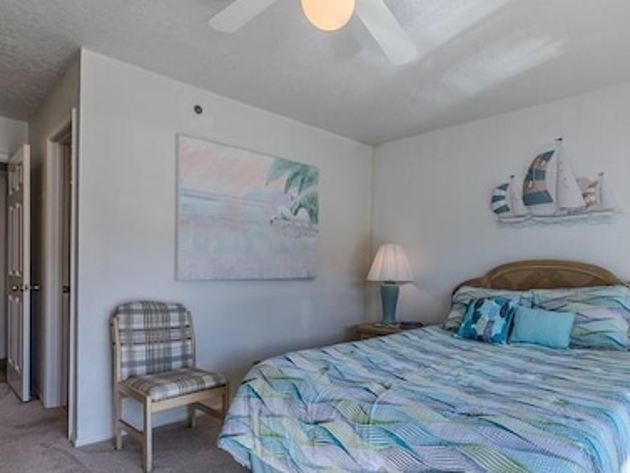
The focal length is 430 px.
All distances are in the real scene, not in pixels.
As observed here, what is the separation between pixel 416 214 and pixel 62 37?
3.08 m

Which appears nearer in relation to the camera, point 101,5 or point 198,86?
point 101,5

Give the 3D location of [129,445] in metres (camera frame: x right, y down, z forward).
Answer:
(-1.21, 1.40, 2.88)

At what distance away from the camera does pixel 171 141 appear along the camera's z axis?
133 inches

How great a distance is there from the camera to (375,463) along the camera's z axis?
56.8 inches

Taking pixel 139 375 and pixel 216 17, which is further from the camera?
pixel 139 375

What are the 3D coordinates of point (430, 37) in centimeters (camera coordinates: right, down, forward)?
(69, -115, 252)

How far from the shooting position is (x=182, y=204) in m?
3.41

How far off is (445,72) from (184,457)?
3.06 meters

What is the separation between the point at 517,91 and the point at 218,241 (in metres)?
2.62

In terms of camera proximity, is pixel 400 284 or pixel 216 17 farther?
pixel 400 284

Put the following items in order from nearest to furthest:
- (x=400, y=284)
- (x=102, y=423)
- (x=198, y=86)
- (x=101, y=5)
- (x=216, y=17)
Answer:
(x=216, y=17), (x=101, y=5), (x=102, y=423), (x=198, y=86), (x=400, y=284)

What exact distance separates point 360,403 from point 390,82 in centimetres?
241

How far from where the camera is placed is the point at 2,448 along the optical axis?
2858mm

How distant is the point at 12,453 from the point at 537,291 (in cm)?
366

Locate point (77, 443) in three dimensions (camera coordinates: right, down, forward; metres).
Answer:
(-1.51, 1.35, 2.83)

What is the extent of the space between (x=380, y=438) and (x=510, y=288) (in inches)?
94.9

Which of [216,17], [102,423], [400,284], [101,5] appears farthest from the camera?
[400,284]

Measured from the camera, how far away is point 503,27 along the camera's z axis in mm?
2388

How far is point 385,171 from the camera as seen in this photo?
15.4 ft

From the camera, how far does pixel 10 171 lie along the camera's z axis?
445cm

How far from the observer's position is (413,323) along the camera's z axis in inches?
157

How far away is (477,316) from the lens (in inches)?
114
